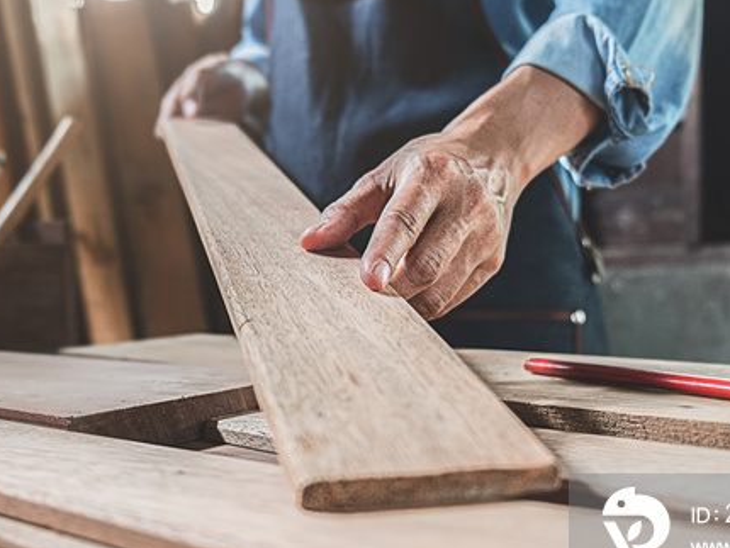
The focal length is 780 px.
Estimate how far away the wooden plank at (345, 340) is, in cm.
49.6
